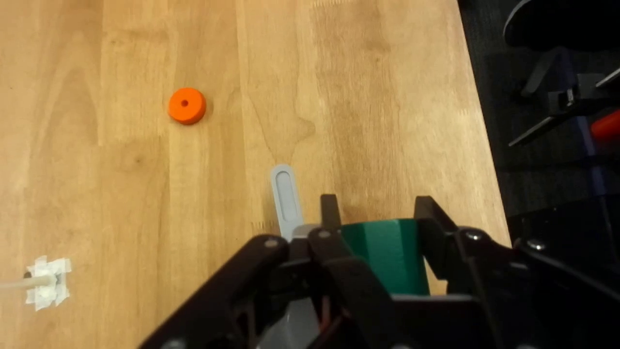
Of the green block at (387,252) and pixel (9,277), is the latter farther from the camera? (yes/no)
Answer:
yes
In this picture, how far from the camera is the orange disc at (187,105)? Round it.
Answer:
0.36 m
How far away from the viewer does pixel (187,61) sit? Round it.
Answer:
0.37 m
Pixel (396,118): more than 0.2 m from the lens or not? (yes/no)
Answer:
yes
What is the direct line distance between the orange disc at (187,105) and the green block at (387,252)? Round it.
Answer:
0.28 m
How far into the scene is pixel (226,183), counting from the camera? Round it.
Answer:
0.34 m
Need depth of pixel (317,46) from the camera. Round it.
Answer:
0.36 m
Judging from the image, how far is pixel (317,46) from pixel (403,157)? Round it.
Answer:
0.14 m
